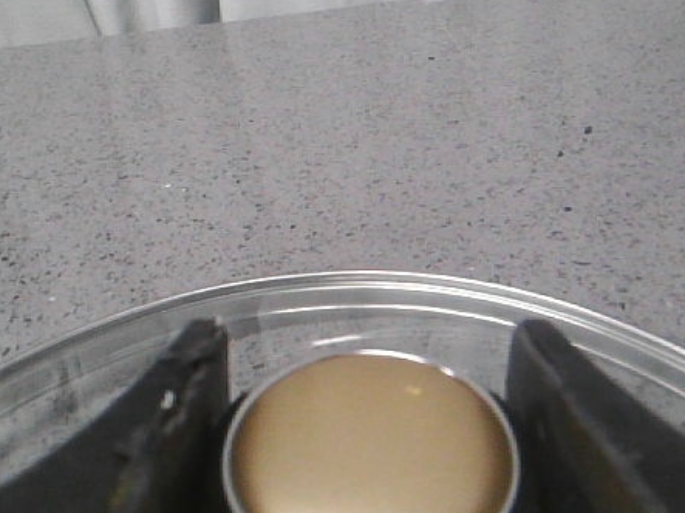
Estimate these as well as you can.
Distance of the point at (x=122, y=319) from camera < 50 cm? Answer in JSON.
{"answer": true}
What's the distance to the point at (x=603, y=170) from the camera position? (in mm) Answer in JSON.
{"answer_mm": 304}
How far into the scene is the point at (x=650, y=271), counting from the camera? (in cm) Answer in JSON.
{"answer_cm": 25}
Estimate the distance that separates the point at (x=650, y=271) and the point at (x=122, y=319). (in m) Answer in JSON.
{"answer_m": 0.17}
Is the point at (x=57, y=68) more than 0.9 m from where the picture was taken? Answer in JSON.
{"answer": false}
